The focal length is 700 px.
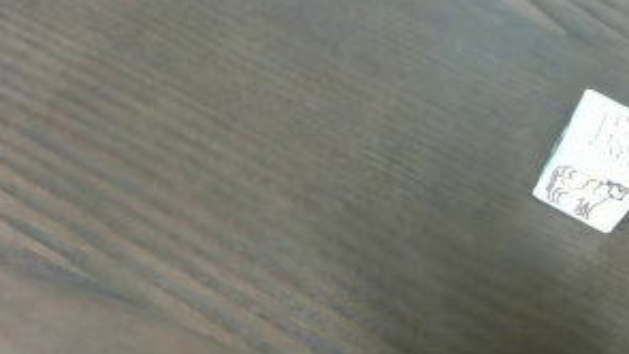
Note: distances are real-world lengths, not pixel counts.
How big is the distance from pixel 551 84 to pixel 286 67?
4.00 inches

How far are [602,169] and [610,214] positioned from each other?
0.020 meters

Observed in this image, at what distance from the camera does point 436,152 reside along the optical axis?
24.0cm

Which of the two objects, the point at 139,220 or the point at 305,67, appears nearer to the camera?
the point at 139,220

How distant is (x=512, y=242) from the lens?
8.71 inches

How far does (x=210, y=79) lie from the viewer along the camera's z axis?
0.250 metres

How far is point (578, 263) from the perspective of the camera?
0.219 meters

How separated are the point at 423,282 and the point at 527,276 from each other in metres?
0.035

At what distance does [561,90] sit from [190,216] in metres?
0.148

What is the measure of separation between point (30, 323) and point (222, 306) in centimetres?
4.9

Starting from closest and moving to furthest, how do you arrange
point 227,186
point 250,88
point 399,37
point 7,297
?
1. point 7,297
2. point 227,186
3. point 250,88
4. point 399,37

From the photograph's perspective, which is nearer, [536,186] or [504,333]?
[504,333]

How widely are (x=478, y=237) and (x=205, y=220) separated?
0.086 metres

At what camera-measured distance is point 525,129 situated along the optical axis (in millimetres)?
250

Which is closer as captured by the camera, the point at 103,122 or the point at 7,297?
the point at 7,297

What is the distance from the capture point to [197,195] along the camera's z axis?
22.3 centimetres

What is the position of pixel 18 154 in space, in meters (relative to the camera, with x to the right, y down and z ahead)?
(-0.087, -0.006, 0.227)

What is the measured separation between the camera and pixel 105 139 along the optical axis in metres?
0.232

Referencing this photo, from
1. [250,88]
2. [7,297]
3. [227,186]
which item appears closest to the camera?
[7,297]

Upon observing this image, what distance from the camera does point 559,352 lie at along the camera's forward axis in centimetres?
19.9

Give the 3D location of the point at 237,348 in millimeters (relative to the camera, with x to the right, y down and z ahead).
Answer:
(-21, 48, 195)

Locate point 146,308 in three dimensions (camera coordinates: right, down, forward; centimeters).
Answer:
(-4.6, 3.7, 20.0)

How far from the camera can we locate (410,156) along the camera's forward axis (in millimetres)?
238
